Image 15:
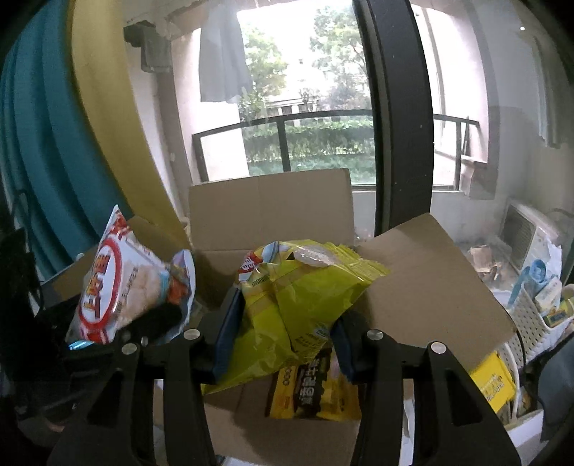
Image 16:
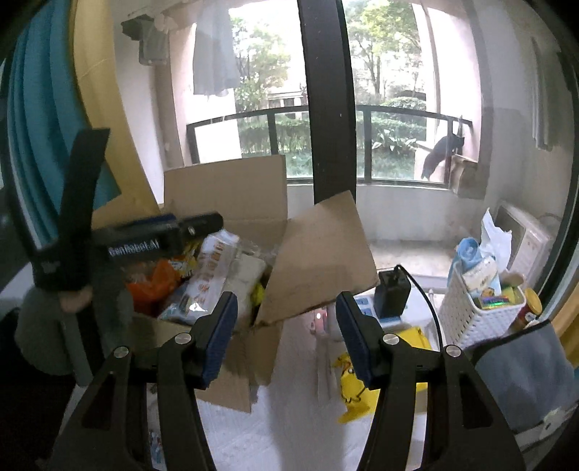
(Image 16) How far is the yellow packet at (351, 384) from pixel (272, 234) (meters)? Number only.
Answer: 0.3
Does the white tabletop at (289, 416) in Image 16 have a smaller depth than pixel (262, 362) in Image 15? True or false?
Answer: false
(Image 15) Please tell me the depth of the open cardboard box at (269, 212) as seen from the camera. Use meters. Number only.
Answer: 0.3
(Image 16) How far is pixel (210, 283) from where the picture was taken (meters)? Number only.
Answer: 0.3
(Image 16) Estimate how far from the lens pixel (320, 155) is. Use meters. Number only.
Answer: 0.3
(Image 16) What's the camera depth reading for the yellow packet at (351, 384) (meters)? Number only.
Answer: 0.2
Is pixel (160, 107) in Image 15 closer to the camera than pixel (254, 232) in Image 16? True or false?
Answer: false
